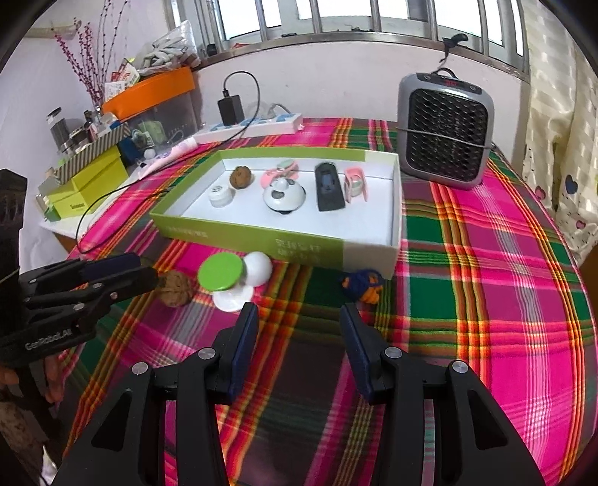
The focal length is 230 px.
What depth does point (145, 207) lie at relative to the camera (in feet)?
0.985

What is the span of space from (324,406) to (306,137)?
1.329 feet

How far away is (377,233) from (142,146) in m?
0.653

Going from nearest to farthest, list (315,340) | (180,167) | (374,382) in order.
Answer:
(374,382), (315,340), (180,167)

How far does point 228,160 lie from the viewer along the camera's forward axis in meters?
0.307

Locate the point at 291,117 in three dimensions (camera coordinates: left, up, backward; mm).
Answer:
(14, 254, -420)

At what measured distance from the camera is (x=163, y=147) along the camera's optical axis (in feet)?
1.660

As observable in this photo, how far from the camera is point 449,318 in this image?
0.130 meters

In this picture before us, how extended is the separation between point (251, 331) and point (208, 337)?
69 millimetres

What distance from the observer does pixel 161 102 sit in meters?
0.419

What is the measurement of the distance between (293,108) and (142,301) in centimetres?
55.8

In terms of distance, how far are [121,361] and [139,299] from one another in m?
0.063

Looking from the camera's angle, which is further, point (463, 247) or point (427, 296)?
point (463, 247)

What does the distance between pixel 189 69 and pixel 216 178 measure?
0.453 m

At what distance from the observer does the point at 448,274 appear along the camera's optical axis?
0.155 metres

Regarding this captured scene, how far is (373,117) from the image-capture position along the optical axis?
49.2 cm

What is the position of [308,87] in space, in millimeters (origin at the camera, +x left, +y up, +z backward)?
(-25, 388, -486)

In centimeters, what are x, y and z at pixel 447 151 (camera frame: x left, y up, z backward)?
(-16.4, 10.3, -20.4)

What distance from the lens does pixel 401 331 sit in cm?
13.2

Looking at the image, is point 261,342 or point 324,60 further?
point 324,60

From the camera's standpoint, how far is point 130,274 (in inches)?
4.86

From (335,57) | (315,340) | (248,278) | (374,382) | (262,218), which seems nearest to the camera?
(374,382)

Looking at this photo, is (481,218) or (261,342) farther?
(481,218)
